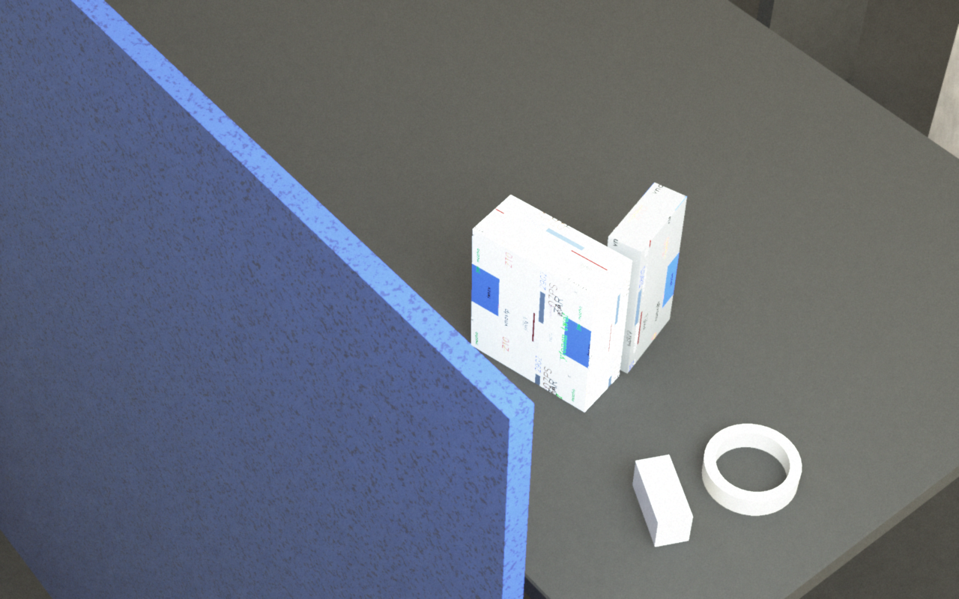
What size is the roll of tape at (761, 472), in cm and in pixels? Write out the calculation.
Physical span ≈ 9.6 cm
Edge pixels: (704, 458), (798, 481)
Span in pixels = sqrt((798 - 704)^2 + (481 - 458)^2) = 97 px
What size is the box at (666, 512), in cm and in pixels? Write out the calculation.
Physical span ≈ 8.7 cm
Edge pixels: (647, 459), (677, 542)
Span in pixels = sqrt((677 - 647)^2 + (542 - 459)^2) = 88 px
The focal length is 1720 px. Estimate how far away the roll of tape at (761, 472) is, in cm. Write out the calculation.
Depth = focal length * physical span / span in pixels = 1720 * 9.6 / 97 = 170.2 cm
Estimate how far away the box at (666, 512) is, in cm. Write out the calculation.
Depth = focal length * physical span / span in pixels = 1720 * 8.7 / 88 = 170.0 cm
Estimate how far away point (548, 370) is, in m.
1.809
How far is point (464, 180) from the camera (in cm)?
205.2
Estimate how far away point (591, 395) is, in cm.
180.7
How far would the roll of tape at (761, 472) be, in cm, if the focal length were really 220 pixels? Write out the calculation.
Depth = focal length * physical span / span in pixels = 220 * 9.6 / 97 = 21.8 cm
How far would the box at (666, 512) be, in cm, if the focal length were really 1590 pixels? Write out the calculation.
Depth = focal length * physical span / span in pixels = 1590 * 8.7 / 88 = 157.2 cm
